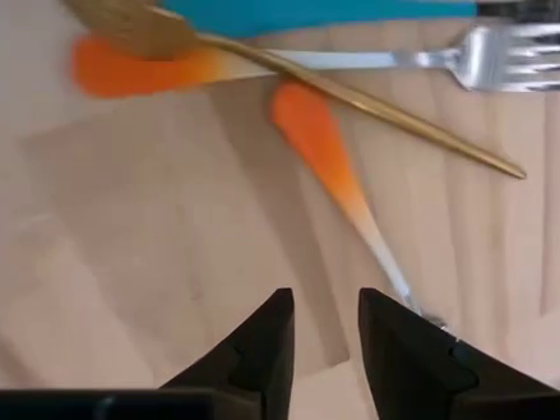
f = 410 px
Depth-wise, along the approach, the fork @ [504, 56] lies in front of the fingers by 0.087 metres.
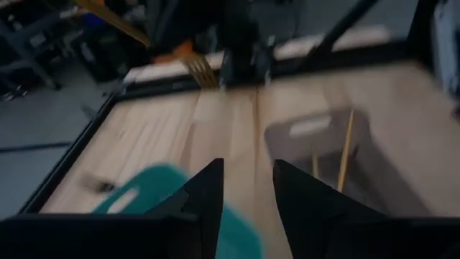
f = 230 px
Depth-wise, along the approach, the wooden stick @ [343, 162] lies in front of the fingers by 0.157 metres.
